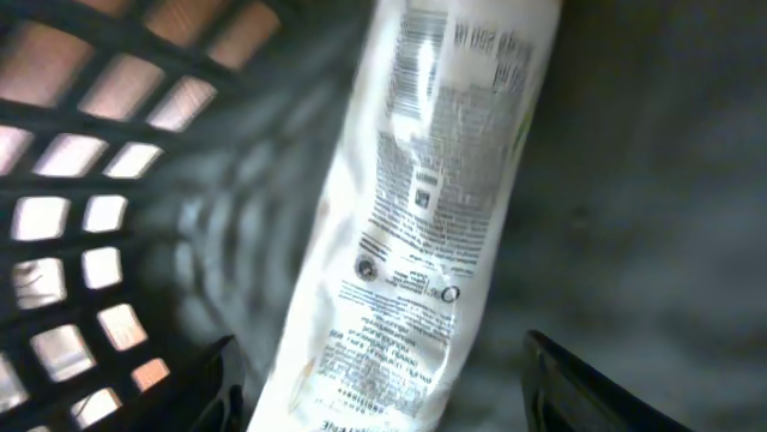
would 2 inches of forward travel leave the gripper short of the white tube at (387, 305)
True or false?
False
